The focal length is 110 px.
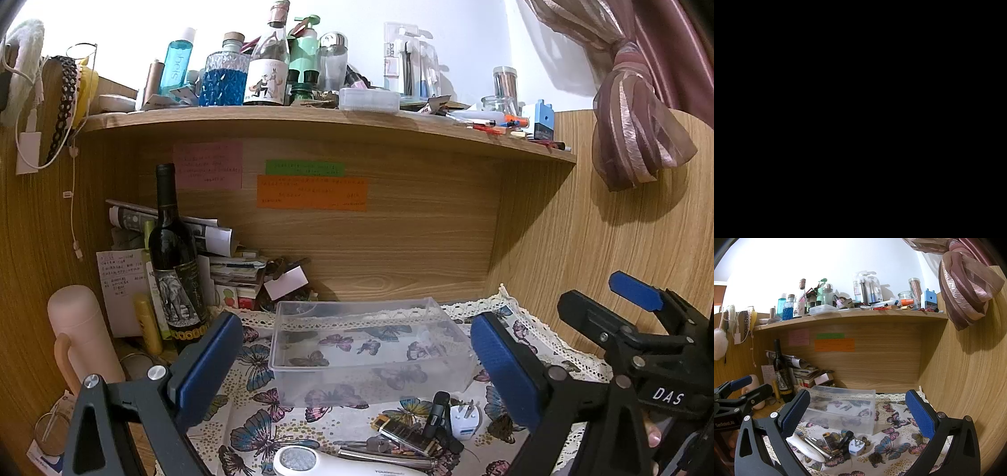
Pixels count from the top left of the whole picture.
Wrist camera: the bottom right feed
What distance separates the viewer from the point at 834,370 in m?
0.565

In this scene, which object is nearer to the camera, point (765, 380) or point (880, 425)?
point (880, 425)

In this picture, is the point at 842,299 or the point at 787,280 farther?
the point at 787,280

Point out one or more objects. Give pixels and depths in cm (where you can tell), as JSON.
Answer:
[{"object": "butterfly-print cloth", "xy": [897, 442], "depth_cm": 23.9}, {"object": "white plug", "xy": [856, 447], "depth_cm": 21.5}, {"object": "clear plastic box", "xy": [842, 408]}]

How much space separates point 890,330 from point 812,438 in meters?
0.512

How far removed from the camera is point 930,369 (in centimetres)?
37.6

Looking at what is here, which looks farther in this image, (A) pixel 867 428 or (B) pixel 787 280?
(B) pixel 787 280

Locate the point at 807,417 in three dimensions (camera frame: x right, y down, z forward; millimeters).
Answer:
(-166, 191, 312)

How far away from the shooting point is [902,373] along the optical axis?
20.49 inches

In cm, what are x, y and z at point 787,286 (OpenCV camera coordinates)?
(-44.2, -45.7, 49.9)

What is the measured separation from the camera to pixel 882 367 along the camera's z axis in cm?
52.9

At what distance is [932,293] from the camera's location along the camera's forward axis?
28.0 cm

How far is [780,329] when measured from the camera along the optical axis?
469mm

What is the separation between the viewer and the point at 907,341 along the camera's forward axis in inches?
19.00

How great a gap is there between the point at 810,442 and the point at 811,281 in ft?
2.382

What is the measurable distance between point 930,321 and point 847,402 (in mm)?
459

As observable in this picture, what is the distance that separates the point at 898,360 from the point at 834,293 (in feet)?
1.362

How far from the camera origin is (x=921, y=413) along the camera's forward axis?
0.074 metres
